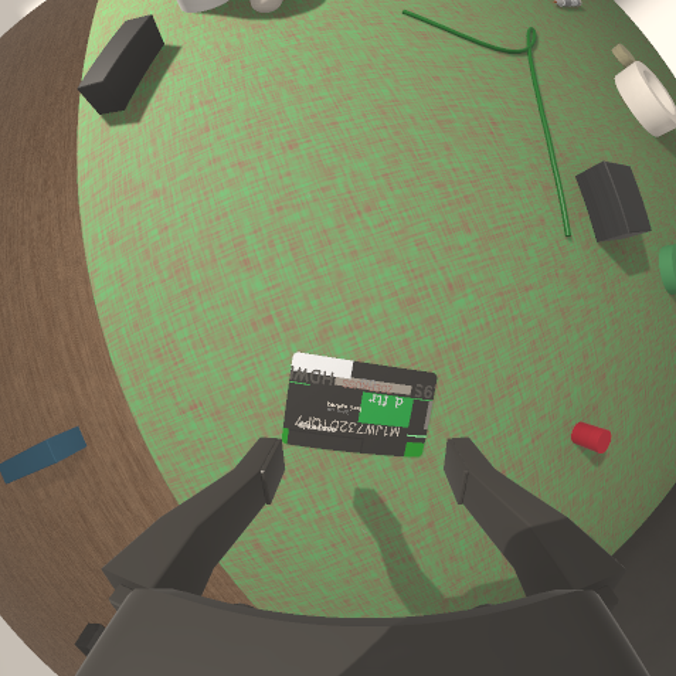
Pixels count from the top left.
- distance left right from fingers to the point at (481, 200)? Give it in centimeters. Reply in plain English.
- Best guess: 8.0 centimeters to the right.
- my fingertips and the cylinder @ (591, 437), less than 40 centimeters apart?
- yes
- In the wrist view, how should the gripper be shifted to sit in line with the block @ (612, 201)? Give it in centimeters. Reply in plain English.
- Move 19.8 centimeters to the right and 14.4 centimeters up.
- How far do the fingertips need to slide left or right to match up with the block @ (131, 75)? Give it in centimeters. Reply in plain English.
- It's 17.6 centimeters to the left.
- Before grasping the roll of tape @ (671, 271), what lateral and vertical alignment move is needed? Give it in centimeters. Reply in plain English.
- The move is 32.9 centimeters to the right and 10.1 centimeters up.
